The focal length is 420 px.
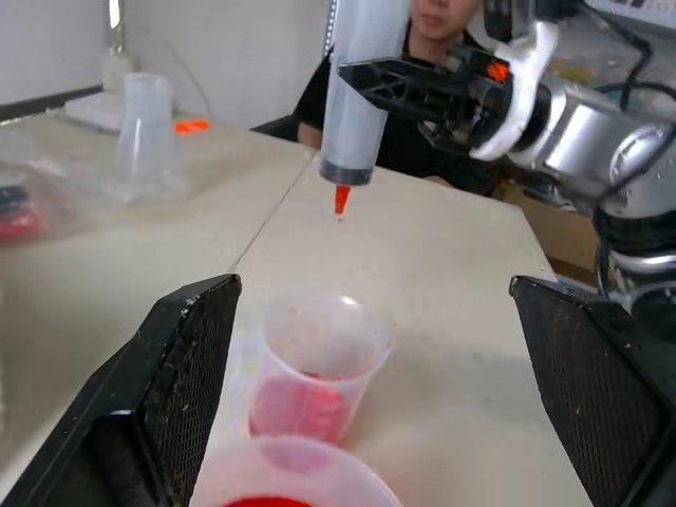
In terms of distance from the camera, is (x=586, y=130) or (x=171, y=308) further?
(x=586, y=130)

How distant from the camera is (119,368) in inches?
2.39

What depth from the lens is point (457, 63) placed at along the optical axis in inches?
8.94

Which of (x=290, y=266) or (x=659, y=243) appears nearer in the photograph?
(x=659, y=243)

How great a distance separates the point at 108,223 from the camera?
42.4 centimetres

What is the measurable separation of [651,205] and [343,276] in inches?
10.87

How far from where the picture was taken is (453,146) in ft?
0.823

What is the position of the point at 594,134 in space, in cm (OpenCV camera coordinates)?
(15.0, -7.2, 23.9)

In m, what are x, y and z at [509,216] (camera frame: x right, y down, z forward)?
(0.314, -0.076, 0.749)

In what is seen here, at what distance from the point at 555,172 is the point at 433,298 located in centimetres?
22.1

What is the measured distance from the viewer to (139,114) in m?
0.442

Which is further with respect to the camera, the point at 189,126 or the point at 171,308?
the point at 189,126

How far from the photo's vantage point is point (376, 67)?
0.732ft

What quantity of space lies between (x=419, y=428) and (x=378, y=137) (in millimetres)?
208

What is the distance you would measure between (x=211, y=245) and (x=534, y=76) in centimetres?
33.1

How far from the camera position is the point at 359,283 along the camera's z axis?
0.445 meters

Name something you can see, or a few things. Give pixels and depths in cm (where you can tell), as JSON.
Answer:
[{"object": "person", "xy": [424, 43], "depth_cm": 88.2}, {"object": "upturned clear cup", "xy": [145, 120]}]

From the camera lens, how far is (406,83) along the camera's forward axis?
225mm
